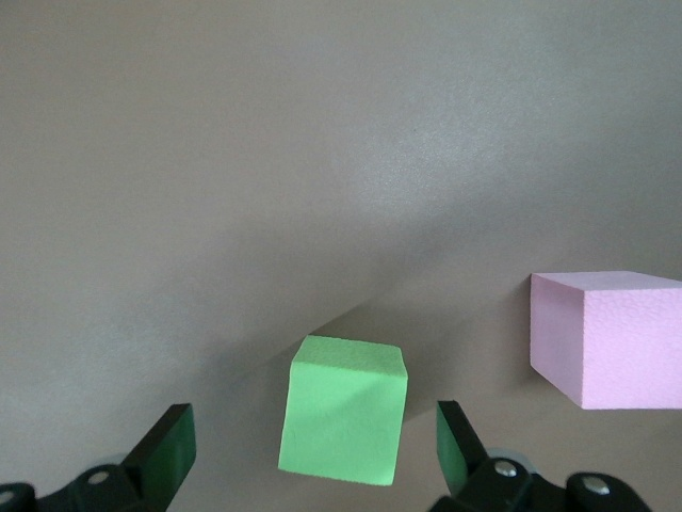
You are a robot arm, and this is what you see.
### If this photo were flipped top-to-bottom, would the green block at column 346, row 384 appear to the right or left of the pink block at column 604, row 328? Format: JSON
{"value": "left"}

### Where would the pink block at column 604, row 328 land, top or bottom, once the image is given a quarter-turn counterclockwise? Format: JSON
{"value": "top"}

